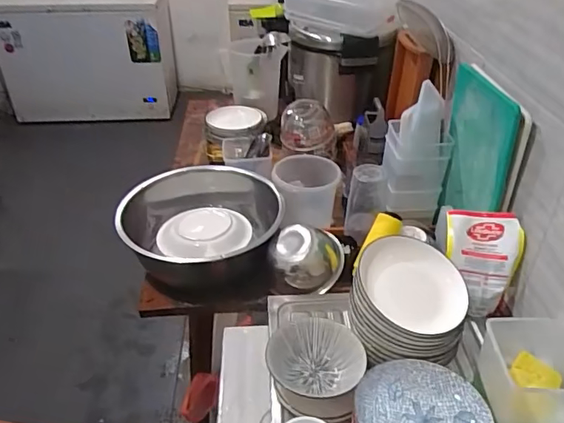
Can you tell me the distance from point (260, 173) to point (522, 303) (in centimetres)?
67.8

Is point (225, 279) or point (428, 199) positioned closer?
point (225, 279)

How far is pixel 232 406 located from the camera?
2.672ft

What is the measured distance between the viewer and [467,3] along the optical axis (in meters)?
1.188

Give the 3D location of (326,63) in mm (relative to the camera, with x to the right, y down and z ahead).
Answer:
(139, -470, 1540)

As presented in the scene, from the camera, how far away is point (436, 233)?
1149 mm

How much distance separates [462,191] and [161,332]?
129.7 centimetres

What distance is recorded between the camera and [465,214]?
3.260ft

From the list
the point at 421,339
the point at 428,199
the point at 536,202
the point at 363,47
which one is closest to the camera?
the point at 421,339

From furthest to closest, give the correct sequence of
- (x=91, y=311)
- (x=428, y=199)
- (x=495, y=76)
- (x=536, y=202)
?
1. (x=91, y=311)
2. (x=428, y=199)
3. (x=495, y=76)
4. (x=536, y=202)

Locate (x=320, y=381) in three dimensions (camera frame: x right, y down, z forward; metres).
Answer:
(0.066, 0.292, 0.838)

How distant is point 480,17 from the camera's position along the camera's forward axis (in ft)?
3.540

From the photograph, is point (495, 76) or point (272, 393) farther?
point (495, 76)

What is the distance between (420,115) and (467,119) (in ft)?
0.354

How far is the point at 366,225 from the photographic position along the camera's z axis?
115.6cm

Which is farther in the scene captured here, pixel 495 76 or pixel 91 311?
pixel 91 311

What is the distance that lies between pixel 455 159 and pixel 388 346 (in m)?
0.550

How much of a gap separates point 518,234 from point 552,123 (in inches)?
7.88

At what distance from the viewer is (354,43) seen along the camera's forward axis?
146.2 centimetres

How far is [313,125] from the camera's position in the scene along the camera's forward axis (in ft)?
4.701

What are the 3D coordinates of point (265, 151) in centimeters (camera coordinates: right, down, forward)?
(-4.6, -16.5, 133.5)

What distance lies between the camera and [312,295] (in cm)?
104.5

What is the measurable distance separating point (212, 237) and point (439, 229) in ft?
1.726
